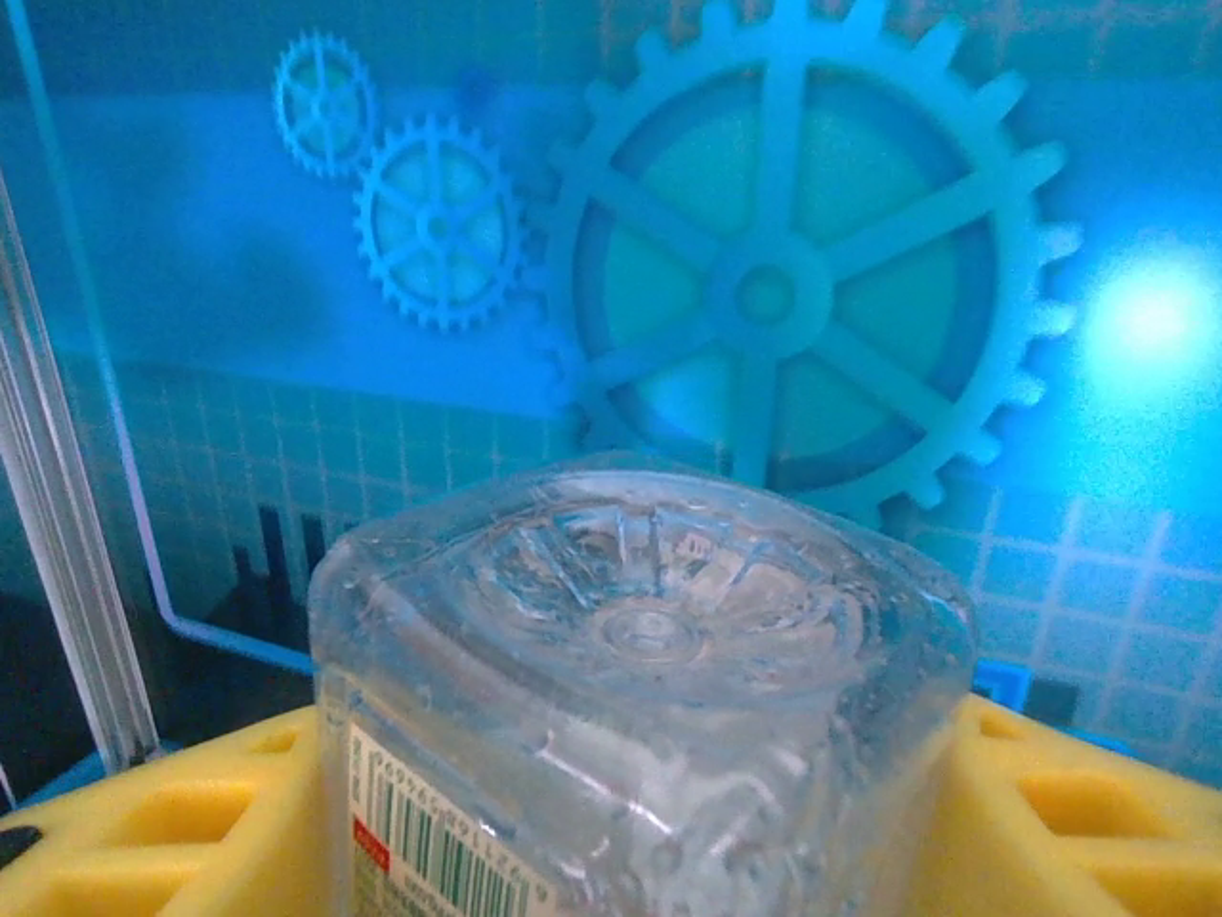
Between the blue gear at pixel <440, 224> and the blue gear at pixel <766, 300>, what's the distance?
around 8.1in
